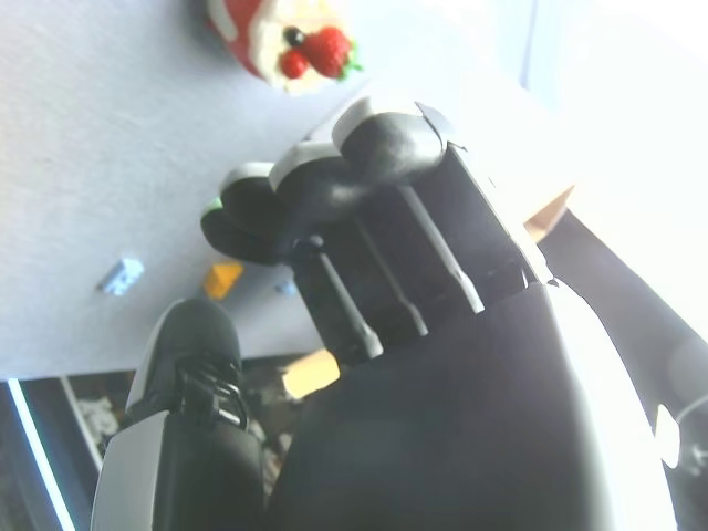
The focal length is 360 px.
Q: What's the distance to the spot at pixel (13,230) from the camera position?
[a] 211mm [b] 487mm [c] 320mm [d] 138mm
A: a
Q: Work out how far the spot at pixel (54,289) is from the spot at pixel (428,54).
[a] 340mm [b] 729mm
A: a
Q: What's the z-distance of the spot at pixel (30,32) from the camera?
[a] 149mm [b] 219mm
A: a
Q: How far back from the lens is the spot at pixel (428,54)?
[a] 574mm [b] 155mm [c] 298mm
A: c
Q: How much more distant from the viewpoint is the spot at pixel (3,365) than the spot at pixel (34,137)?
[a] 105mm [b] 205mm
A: a
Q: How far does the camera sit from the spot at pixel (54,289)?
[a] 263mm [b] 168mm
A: a
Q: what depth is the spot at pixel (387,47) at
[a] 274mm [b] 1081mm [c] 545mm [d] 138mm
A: a
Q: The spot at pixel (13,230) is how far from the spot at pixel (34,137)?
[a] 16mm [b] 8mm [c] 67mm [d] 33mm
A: c
